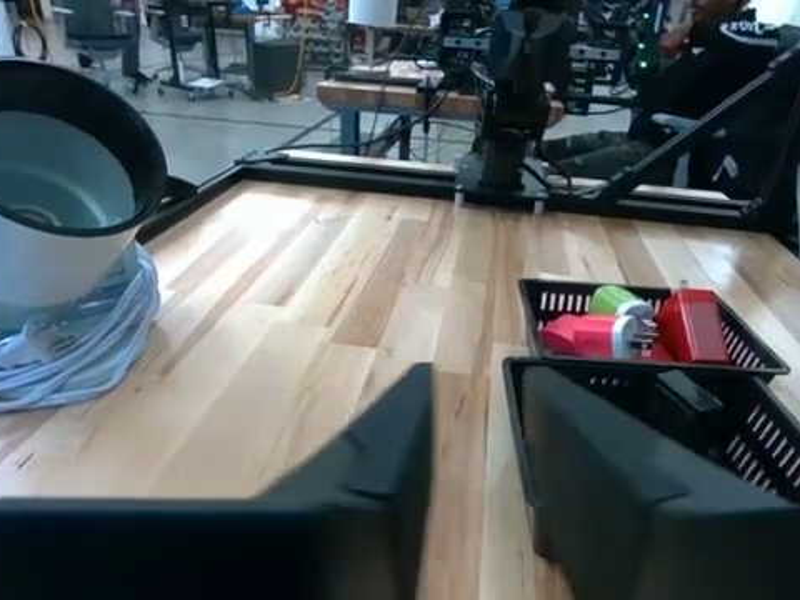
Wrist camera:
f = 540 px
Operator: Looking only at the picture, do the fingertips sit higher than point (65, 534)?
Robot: Yes.
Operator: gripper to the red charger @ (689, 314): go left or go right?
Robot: Right.
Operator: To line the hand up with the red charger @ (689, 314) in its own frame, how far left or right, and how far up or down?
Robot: Right 6.8 in, down 3.2 in.
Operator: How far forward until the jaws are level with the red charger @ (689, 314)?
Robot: 10.3 in.
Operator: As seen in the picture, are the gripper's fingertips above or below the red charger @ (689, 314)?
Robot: Below.
